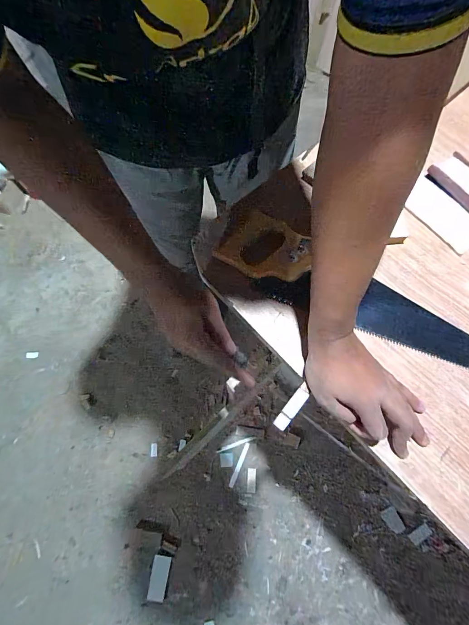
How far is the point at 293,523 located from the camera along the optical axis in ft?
3.210

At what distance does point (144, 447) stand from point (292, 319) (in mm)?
853

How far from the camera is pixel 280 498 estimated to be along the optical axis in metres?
1.006

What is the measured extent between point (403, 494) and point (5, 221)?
179.3 cm

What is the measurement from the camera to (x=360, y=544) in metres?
0.946

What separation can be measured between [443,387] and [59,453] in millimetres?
1146

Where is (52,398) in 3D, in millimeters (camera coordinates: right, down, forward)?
(-640, 302, 1119)

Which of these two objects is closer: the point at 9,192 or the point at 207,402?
the point at 207,402

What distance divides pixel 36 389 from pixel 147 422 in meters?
0.419

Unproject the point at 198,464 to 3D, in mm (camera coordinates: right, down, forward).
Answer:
(-117, 496, 1038)

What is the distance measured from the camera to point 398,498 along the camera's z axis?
95.6cm

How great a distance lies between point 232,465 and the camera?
103.4cm

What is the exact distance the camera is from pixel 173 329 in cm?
120.5

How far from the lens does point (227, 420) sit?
1079 millimetres

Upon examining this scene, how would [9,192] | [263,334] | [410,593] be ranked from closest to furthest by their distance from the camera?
[263,334] < [410,593] < [9,192]

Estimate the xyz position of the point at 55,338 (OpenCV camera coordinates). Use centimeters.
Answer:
(-67.1, 9.8, 119.6)

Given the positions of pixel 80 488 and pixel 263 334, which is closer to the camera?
pixel 263 334

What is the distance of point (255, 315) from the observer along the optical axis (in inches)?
17.13

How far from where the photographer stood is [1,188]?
4.577ft

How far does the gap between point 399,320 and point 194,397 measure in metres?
0.822

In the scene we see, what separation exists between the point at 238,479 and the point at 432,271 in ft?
2.831

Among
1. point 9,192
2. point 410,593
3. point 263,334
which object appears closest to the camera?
point 263,334

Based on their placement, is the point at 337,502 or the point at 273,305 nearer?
the point at 273,305
